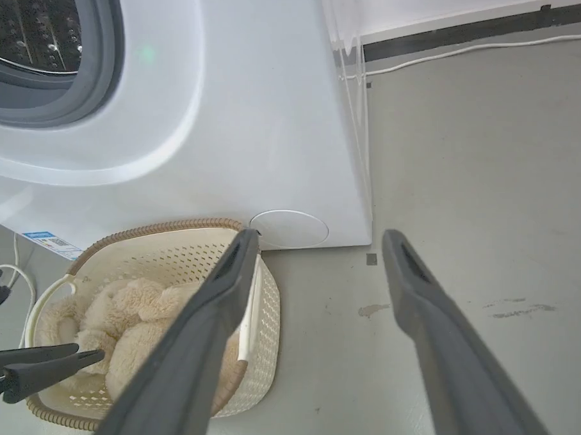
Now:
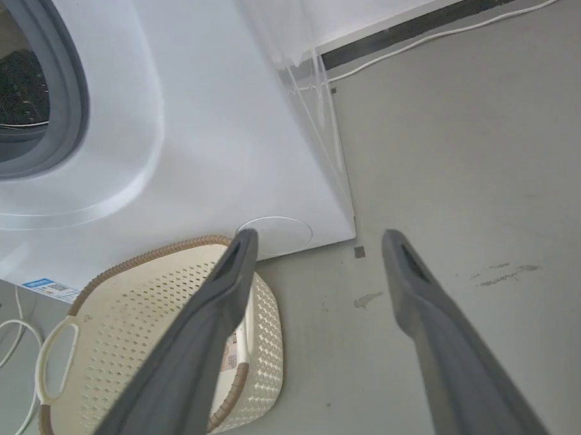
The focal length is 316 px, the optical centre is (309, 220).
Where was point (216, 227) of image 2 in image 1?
[229, 211]
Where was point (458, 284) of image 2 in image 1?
[469, 310]
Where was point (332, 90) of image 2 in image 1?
[368, 84]
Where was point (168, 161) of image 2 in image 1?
[196, 137]
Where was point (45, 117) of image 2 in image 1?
[71, 67]
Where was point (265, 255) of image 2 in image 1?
[274, 246]
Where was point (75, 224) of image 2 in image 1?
[87, 185]
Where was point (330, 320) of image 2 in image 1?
[331, 323]
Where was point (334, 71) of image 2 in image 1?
[372, 64]
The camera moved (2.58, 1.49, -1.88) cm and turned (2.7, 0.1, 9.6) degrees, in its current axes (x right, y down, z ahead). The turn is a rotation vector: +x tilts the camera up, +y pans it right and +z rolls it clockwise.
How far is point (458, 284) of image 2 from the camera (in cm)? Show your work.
In image 1: (469, 310)
Lens distortion: small
Corrected for the turn = (469, 310) rotated by (-2.7, -0.1, -9.6) degrees = (484, 298)
Disparity in x = 484 − 458 = 26 px
Pixels from centre = 484 − 309 = 175 px
Depth = (focal length × move right − pixels from centre × move ahead) / disparity = (316 × 2.58 − 175 × (-1.88)) / 26 = (815.28 − (-329)) / 26 = 1144.28 / 26 = 44.0 cm
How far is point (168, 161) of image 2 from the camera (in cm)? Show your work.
In image 1: (196, 137)
Lens distortion: small
Corrected for the turn = (196, 137) rotated by (-2.7, -0.1, -9.6) degrees = (186, 172)
Disparity in x = 186 − 168 = 18 px
Pixels from centre = 186 − 309 = -123 px
Depth = (focal length × move right − pixels from centre × move ahead) / disparity = (316 × 2.58 − (-123) × (-1.88)) / 18 = (815.28 − 231.24) / 18 = 584.04 / 18 = 32.4 cm
